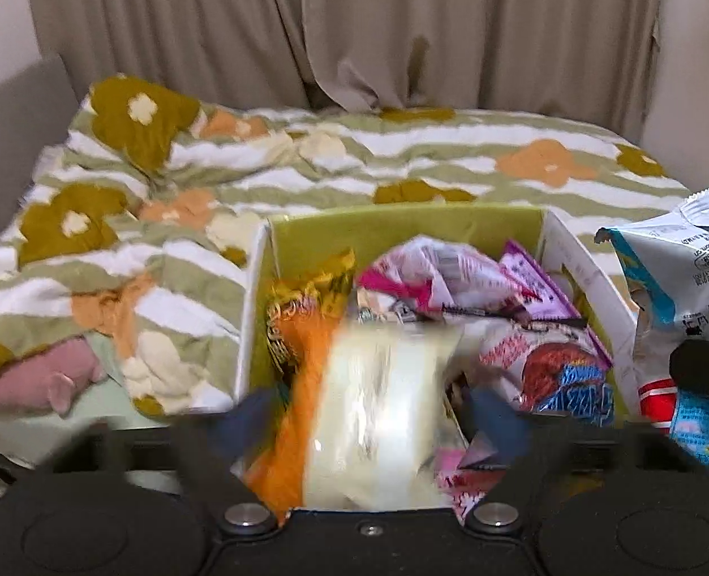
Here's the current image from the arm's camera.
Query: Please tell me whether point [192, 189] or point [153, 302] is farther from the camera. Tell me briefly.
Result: Point [192, 189], I'd say.
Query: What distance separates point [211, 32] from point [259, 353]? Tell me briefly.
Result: Somewhere around 1295 mm.
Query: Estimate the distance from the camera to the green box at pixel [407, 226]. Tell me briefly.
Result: Estimated at 339 mm.
